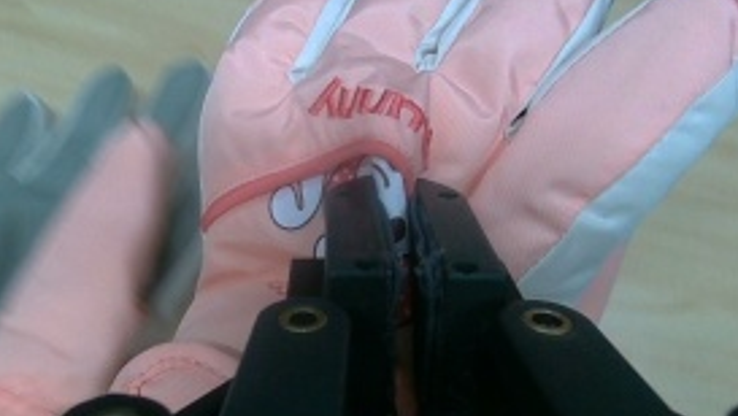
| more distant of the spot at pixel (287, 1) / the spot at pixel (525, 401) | spot at pixel (287, 1) |
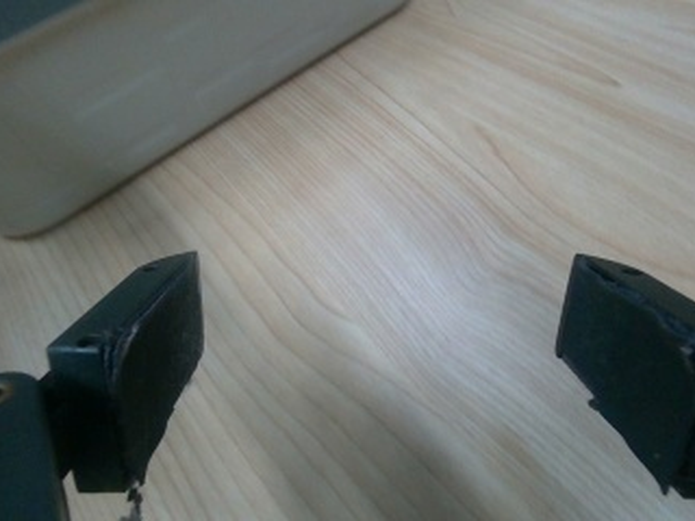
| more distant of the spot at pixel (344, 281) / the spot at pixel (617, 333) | spot at pixel (344, 281) |
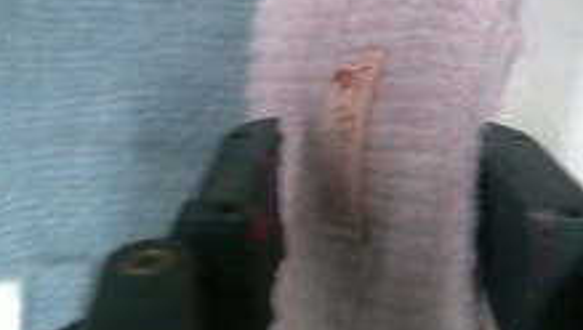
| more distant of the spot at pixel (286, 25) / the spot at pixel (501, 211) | spot at pixel (286, 25) |
